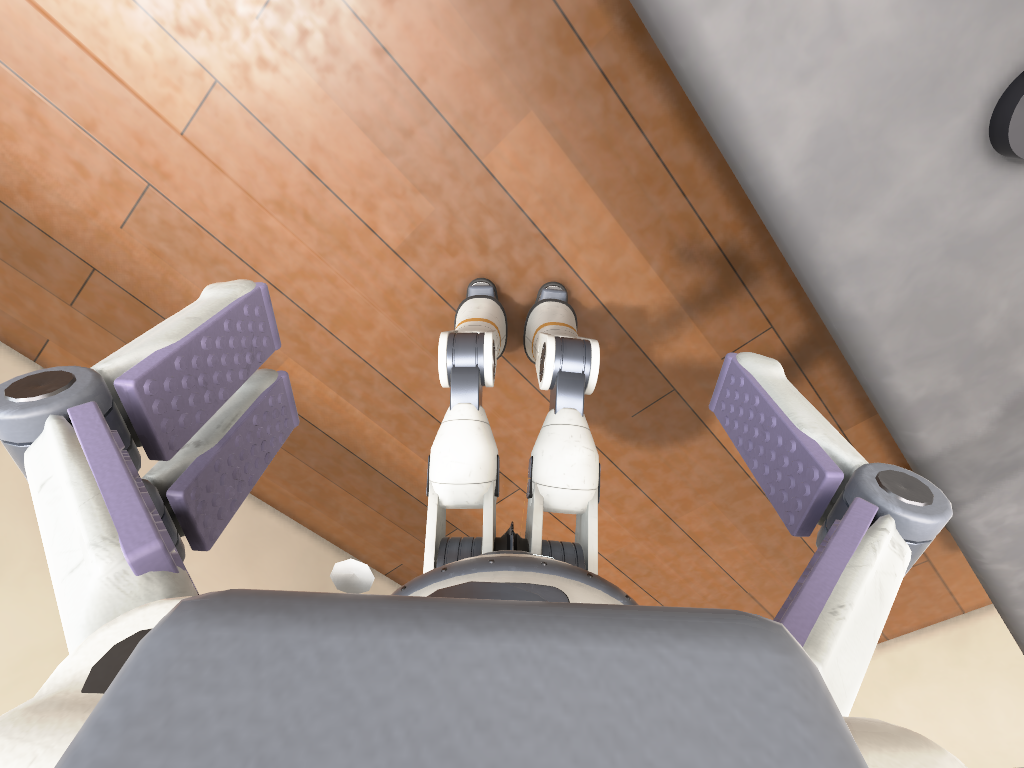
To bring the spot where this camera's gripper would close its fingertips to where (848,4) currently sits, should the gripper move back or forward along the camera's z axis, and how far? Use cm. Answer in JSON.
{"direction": "forward", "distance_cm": 14.7}

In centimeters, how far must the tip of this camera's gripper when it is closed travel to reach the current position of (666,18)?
28.8

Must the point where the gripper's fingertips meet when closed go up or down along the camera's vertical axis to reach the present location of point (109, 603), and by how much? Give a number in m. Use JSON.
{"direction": "down", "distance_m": 0.028}

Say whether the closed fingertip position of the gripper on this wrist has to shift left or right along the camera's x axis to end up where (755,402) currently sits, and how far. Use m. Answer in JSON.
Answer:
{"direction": "right", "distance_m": 0.060}

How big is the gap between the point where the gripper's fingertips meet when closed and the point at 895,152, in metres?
0.359

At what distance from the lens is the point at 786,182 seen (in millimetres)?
334

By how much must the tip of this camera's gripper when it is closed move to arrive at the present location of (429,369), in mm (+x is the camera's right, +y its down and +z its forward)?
(-216, -34, 1123)

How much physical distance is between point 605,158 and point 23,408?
1.057 m

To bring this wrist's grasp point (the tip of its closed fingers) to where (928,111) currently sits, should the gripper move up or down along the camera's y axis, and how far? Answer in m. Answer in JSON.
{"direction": "up", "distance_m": 0.174}

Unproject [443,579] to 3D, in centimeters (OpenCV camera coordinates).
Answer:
(-6.7, 19.1, 46.3)

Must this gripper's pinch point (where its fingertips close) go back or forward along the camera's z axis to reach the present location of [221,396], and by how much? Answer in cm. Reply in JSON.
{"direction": "back", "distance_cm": 3.0}

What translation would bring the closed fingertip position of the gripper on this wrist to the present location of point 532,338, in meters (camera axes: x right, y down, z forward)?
(0.046, -0.091, 0.860)

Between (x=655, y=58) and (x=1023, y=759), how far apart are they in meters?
2.340

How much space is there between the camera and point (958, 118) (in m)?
0.311

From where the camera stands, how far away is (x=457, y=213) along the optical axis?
1041 millimetres

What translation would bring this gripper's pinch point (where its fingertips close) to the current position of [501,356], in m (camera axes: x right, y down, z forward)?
(-0.025, -0.067, 1.100)

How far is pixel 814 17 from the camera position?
284 millimetres

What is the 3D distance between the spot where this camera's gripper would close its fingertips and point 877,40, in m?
0.343

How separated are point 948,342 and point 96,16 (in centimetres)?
137.2

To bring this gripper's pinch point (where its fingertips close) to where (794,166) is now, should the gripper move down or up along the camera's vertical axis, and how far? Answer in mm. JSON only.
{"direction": "up", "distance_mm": 146}
